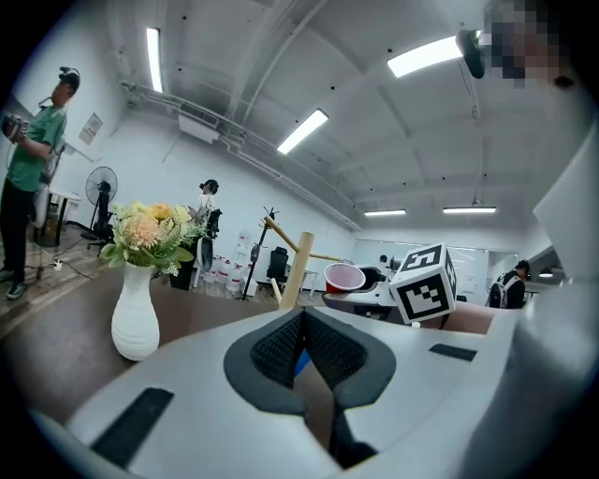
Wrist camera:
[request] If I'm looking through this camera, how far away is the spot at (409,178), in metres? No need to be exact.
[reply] 2.97 metres
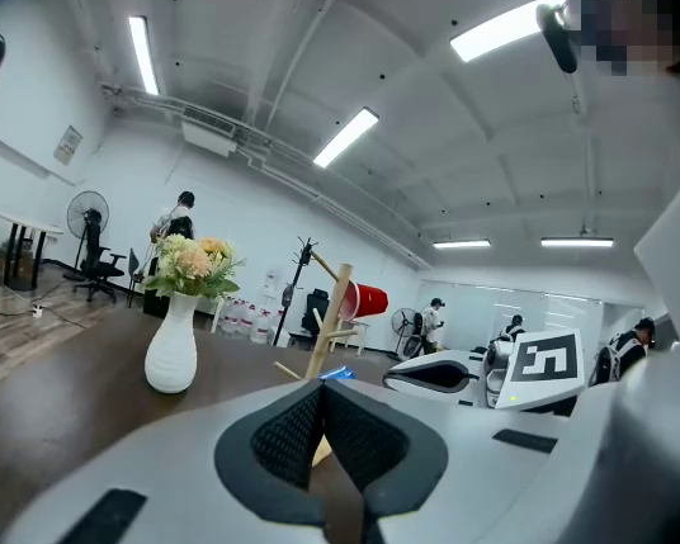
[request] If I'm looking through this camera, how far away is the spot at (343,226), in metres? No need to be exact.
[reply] 4.15 metres
